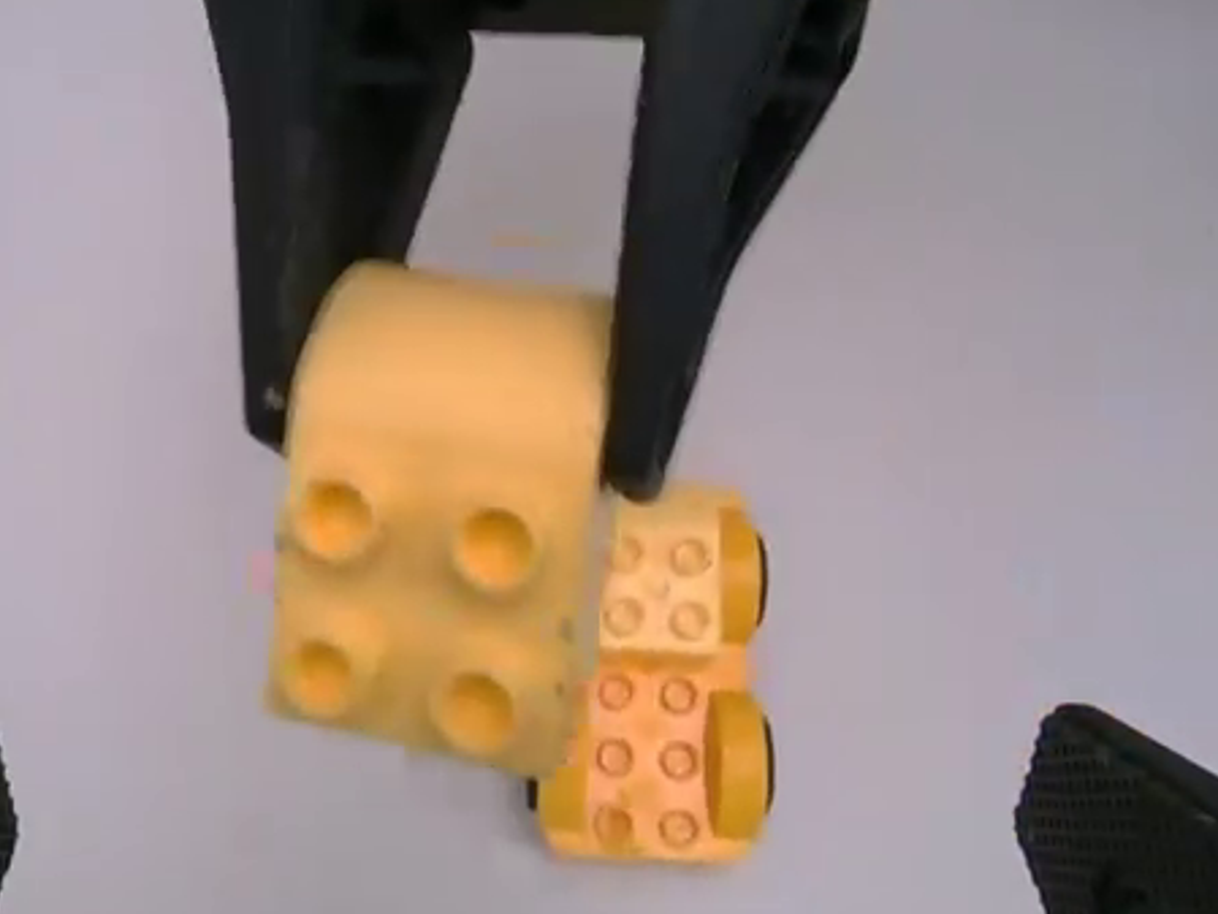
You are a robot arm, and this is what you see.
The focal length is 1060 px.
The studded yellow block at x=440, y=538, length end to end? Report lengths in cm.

4.8

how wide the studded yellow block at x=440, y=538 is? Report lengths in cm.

3.1

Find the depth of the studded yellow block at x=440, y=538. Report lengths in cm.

10.2

